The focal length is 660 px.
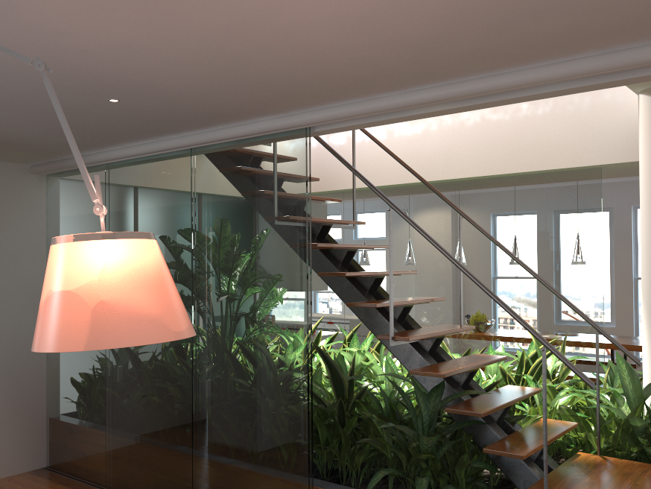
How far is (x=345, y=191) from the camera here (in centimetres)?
641

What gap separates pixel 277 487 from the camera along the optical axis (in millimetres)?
3574

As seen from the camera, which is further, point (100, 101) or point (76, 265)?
point (100, 101)

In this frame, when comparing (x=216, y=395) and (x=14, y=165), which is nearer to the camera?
(x=216, y=395)

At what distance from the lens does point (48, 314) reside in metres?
1.36

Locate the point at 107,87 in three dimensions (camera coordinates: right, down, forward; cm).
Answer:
(-96, -69, 291)

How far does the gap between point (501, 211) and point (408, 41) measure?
10.9ft

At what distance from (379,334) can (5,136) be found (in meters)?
2.53

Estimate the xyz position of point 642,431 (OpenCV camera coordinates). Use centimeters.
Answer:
(172, 102, 359)

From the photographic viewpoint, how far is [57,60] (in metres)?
2.52

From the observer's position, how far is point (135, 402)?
4374mm

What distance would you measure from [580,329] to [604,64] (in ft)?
9.84

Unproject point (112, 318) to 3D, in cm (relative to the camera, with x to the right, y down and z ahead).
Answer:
(-43, 15, 133)

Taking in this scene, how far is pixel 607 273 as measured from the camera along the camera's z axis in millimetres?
9350

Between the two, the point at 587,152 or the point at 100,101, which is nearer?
the point at 100,101

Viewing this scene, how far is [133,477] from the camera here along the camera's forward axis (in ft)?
14.3

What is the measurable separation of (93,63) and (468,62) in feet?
4.80

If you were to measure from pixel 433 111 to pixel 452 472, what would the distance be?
1.78m

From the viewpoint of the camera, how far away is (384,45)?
7.81 feet

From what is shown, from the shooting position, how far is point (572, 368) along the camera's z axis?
2.84m

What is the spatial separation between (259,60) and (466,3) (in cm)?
87

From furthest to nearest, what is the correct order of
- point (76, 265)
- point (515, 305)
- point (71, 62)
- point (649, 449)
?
point (515, 305) > point (649, 449) > point (71, 62) > point (76, 265)

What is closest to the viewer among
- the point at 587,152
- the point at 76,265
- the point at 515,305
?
the point at 76,265
